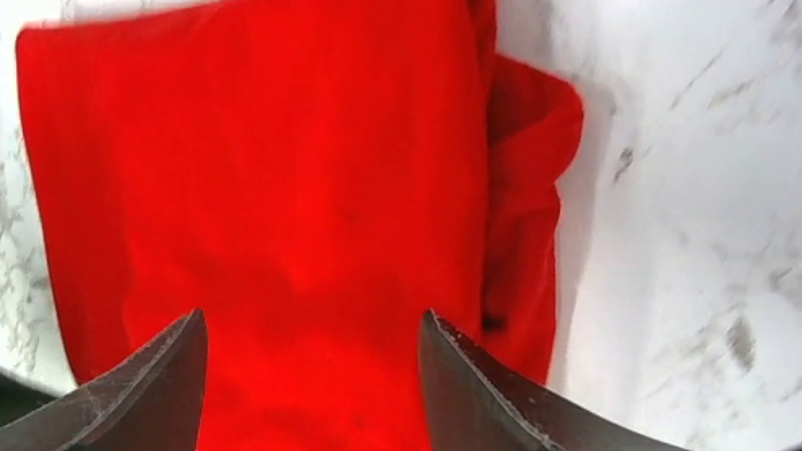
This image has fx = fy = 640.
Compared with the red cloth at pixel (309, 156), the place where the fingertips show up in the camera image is lower.
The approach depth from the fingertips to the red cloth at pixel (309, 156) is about 8.2 cm.
